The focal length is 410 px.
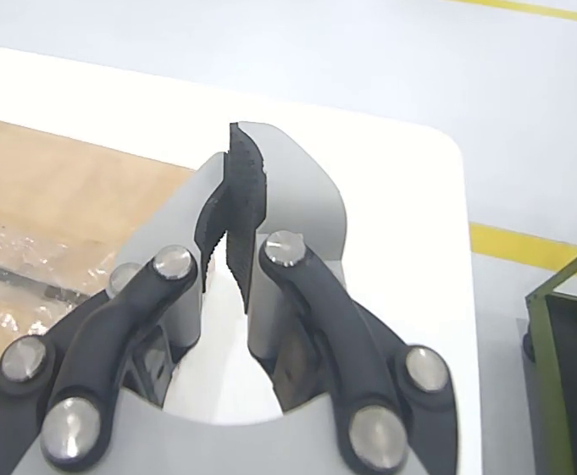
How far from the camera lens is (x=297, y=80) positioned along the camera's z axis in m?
1.503

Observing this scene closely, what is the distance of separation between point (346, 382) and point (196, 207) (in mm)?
55

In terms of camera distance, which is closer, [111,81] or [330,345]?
[330,345]

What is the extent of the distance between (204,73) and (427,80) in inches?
34.61

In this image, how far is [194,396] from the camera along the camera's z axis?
381mm

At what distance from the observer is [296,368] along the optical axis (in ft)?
0.287

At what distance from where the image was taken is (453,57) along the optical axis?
1.663m

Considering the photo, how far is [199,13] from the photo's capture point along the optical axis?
1.689 meters

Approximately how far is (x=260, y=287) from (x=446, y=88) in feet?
5.566

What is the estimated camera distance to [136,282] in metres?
0.082

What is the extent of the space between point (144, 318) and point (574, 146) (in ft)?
5.766

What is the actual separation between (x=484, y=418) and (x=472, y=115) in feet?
3.264

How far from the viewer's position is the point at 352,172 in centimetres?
52.2

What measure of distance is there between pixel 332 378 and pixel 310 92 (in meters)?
1.517

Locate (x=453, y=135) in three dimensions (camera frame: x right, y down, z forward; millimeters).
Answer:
(570, -349, 1434)

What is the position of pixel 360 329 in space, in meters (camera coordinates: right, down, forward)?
(0.012, 0.016, 0.078)

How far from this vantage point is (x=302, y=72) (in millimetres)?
1530

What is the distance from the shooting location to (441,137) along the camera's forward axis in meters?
0.561

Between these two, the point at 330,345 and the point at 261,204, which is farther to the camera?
the point at 261,204

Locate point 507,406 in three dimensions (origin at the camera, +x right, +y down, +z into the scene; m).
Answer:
(0.486, 0.375, 1.026)

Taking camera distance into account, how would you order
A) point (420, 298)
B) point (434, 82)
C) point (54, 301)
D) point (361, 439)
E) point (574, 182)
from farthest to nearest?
1. point (434, 82)
2. point (574, 182)
3. point (420, 298)
4. point (54, 301)
5. point (361, 439)

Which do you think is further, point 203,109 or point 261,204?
point 203,109

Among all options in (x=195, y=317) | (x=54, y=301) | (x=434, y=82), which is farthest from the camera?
(x=434, y=82)
